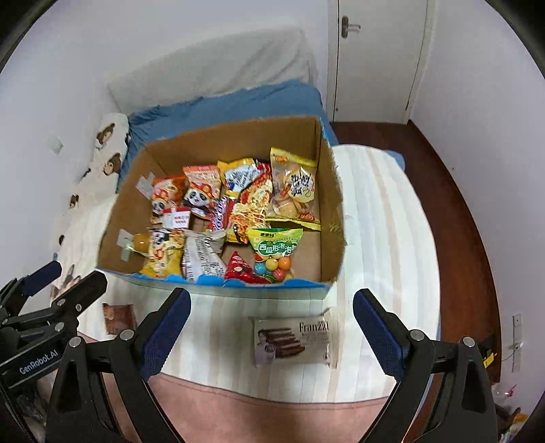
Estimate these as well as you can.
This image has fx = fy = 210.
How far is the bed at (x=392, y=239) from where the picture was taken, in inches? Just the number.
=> 11.3
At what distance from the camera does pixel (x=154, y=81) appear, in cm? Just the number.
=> 111.7
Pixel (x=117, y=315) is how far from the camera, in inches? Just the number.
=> 11.5
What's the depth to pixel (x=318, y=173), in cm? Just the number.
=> 32.3
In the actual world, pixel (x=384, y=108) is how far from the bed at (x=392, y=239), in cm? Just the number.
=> 194.4
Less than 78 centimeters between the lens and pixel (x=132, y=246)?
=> Yep
